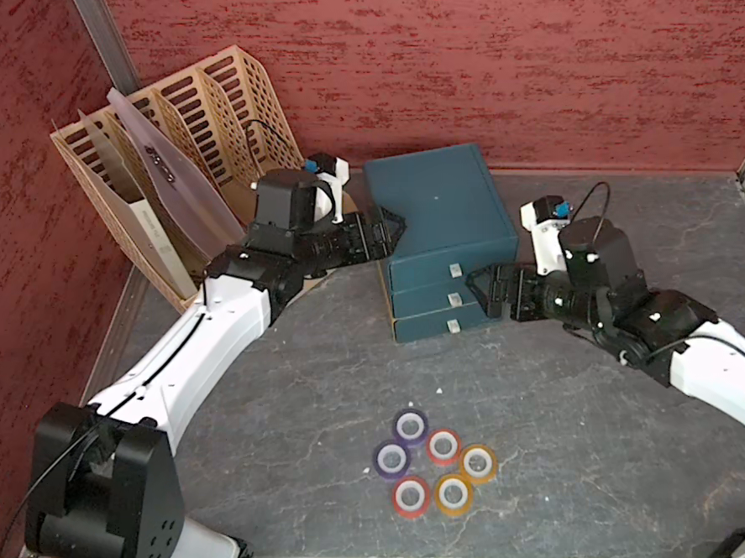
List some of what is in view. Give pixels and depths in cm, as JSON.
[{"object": "white beige paper folder", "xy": [130, 191], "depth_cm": 79.4}]
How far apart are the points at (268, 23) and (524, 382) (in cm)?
72.0
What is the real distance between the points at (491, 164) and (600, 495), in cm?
67.2
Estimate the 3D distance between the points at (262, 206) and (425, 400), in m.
0.436
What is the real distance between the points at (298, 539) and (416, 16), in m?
0.802
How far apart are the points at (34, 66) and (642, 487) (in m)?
1.048
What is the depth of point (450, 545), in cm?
80.1
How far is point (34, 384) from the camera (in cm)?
86.4
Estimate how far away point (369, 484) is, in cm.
85.3
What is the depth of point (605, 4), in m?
0.985
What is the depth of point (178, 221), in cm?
84.0
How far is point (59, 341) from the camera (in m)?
0.918
